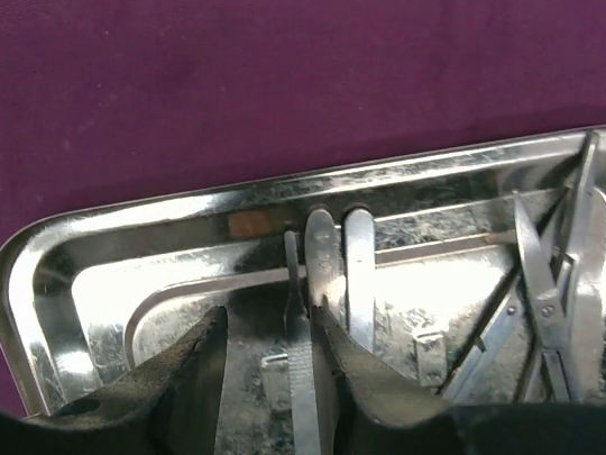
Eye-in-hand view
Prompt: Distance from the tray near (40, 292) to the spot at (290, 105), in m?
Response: 0.110

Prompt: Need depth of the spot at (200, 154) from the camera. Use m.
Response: 0.146

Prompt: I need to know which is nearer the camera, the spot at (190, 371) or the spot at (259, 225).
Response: spot at (190, 371)

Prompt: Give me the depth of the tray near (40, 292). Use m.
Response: 0.153

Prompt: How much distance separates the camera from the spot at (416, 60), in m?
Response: 0.142

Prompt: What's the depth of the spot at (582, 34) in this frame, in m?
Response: 0.143

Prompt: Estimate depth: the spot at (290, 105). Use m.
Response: 0.144

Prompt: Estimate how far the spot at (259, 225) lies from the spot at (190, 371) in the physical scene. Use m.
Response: 0.071

